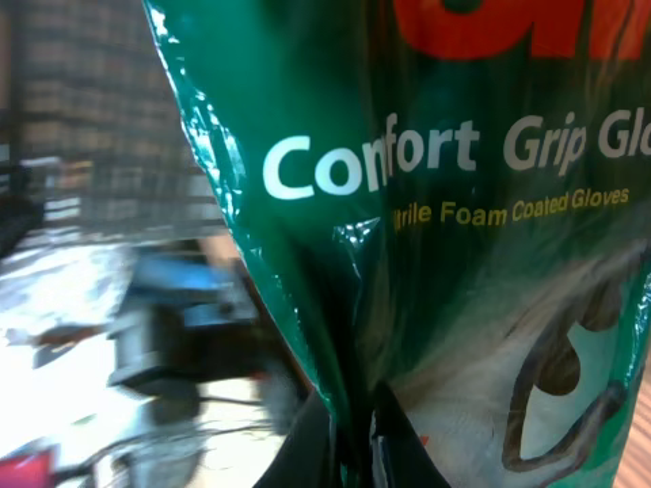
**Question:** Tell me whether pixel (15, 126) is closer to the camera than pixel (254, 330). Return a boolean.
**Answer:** True

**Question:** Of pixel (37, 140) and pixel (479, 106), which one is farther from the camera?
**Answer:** Pixel (37, 140)

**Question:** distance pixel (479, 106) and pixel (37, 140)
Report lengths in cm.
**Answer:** 45 cm

